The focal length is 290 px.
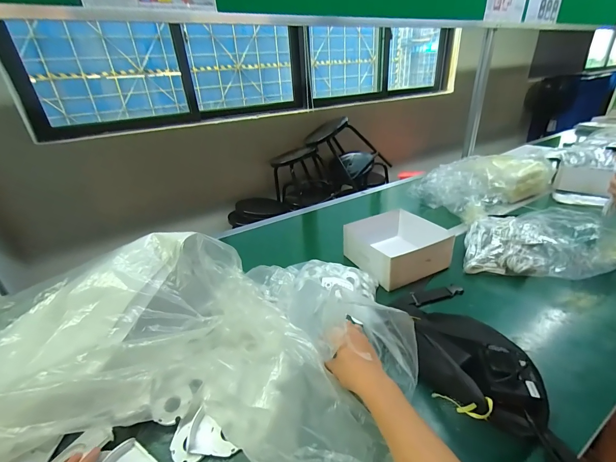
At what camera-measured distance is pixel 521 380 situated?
17.20 inches

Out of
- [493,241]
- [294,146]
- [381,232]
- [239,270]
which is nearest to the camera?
[239,270]

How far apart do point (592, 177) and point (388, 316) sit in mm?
1156

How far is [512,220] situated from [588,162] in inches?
26.33

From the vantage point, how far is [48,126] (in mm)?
1401

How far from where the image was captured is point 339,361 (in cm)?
46.0

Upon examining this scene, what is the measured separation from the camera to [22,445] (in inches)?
13.95

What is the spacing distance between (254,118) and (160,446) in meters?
1.816

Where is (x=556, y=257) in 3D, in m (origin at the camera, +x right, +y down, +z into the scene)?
(0.662, 0.070, 0.775)

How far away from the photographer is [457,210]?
99.6 centimetres

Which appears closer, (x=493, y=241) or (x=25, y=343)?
(x=25, y=343)

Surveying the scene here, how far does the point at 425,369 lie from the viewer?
47.3cm

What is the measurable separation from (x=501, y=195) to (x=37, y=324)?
49.71 inches

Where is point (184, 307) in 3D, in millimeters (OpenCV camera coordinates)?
(-226, 140, 533)

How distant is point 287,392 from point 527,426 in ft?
1.112

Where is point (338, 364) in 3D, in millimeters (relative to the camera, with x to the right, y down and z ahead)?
(49, 211, 459)

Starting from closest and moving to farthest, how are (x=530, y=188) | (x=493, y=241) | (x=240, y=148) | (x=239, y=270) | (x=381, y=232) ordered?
(x=239, y=270)
(x=493, y=241)
(x=381, y=232)
(x=530, y=188)
(x=240, y=148)

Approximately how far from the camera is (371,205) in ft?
4.151

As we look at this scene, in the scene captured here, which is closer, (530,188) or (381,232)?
(381,232)

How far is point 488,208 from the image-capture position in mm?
1026

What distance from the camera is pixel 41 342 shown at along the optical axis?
419mm

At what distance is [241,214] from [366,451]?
1.630 m

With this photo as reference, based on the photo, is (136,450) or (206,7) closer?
(136,450)
